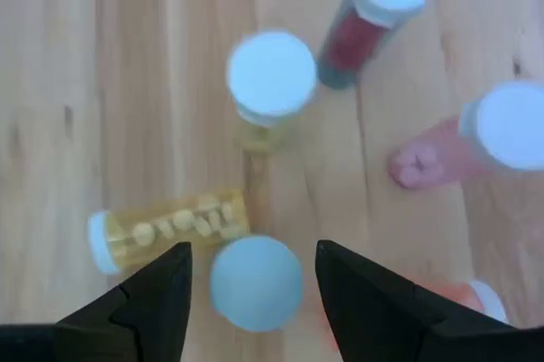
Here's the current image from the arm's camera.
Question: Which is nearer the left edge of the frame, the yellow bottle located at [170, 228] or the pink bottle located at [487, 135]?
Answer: The yellow bottle.

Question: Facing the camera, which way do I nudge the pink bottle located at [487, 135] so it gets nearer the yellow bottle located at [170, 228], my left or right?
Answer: Right.

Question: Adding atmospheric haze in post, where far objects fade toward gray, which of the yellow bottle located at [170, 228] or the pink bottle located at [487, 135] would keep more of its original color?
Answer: The pink bottle.

